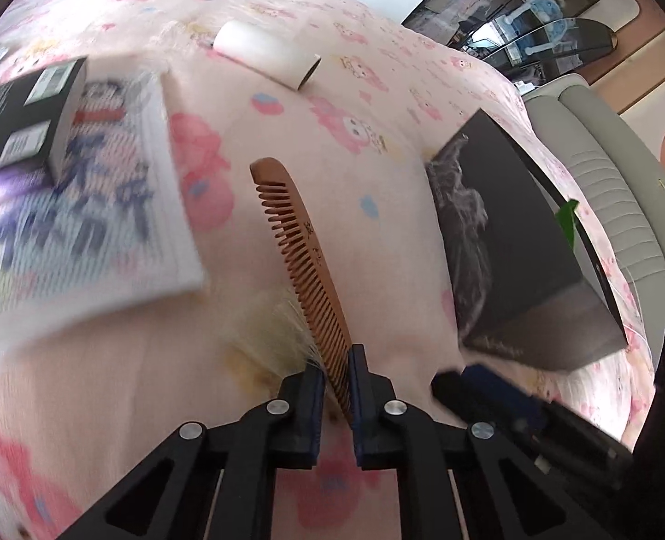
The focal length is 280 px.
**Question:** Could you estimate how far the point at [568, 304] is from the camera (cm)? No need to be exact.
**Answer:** 14

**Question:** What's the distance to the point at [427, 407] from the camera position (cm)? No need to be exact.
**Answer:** 15

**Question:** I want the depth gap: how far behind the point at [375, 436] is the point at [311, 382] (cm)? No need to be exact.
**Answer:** 2

